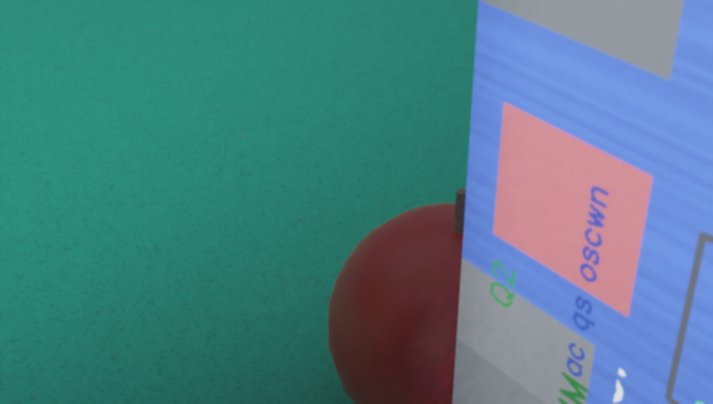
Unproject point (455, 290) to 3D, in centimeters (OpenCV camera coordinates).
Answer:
(2.1, 1.9, 22.4)

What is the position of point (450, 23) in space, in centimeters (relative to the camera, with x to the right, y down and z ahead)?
(4.2, -8.0, 47.3)

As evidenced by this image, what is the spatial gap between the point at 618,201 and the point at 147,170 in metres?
0.255

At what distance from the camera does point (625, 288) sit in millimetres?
139

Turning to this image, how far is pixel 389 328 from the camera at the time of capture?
0.743 feet

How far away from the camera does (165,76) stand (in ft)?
1.404

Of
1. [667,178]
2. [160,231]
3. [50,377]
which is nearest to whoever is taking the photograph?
[667,178]

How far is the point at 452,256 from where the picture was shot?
0.230 m

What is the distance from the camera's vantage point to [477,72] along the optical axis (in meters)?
0.147

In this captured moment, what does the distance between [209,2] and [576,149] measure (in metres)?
0.380

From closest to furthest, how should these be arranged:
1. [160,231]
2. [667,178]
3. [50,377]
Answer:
[667,178], [50,377], [160,231]

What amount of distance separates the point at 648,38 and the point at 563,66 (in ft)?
0.047

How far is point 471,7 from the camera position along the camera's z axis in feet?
1.599

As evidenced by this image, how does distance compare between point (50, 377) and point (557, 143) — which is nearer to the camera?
point (557, 143)

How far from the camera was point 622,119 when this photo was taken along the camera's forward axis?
0.129 m

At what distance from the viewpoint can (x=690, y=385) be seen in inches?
5.32

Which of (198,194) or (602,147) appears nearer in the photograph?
(602,147)

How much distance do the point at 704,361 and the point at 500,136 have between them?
0.040m

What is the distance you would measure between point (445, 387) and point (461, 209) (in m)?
0.039

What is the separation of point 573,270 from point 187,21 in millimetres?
358

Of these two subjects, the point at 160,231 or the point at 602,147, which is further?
the point at 160,231

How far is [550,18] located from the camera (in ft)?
0.435

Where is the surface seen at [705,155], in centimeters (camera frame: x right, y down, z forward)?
(4.0, -0.5, 12.1)
